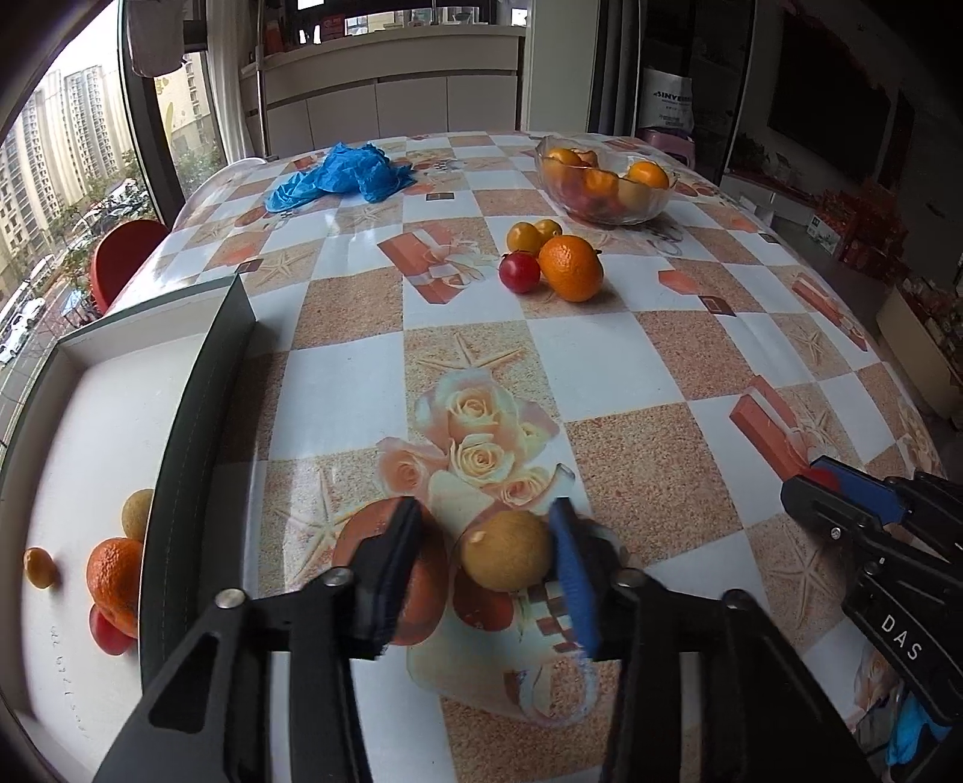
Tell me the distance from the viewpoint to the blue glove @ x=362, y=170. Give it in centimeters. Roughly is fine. 28 centimeters.
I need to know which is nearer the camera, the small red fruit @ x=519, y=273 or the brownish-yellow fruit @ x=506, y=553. The brownish-yellow fruit.
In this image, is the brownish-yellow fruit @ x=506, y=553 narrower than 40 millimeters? Yes.
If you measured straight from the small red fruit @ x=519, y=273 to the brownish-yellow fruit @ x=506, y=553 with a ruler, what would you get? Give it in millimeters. 146 millimeters.
